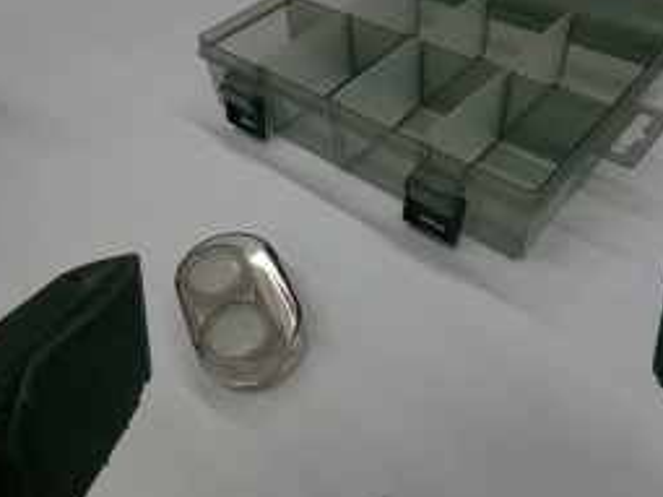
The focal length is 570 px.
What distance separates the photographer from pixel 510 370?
0.658 ft

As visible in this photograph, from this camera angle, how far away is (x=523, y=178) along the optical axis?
0.261 metres

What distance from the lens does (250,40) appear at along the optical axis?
1.038ft

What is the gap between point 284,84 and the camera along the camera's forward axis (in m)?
0.261

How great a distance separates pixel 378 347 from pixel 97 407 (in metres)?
0.148

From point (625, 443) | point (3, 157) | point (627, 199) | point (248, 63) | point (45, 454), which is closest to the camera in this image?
point (45, 454)

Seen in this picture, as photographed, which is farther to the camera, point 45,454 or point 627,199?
point 627,199

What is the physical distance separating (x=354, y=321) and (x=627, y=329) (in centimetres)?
10.2

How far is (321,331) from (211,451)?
0.190ft

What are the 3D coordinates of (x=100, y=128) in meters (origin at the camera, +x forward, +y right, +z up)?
(0.319, -0.129, 0.067)

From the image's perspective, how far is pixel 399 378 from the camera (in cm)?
20.3

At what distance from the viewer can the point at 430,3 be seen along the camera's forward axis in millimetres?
338

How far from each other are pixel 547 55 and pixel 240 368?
0.695ft

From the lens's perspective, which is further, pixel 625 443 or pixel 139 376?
pixel 625 443

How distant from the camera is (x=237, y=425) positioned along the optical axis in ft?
0.646

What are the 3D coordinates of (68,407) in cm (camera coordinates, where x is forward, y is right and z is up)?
(6.7, -3.1, -1.9)

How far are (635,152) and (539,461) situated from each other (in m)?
0.125

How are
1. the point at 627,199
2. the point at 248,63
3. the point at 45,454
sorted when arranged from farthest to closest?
the point at 248,63 → the point at 627,199 → the point at 45,454

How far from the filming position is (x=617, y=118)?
231 mm

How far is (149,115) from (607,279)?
25.2cm

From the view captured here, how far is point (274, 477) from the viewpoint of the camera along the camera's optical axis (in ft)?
0.605

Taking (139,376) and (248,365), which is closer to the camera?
(139,376)

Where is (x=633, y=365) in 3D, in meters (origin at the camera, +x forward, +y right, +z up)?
(0.197, 0.107, -0.042)
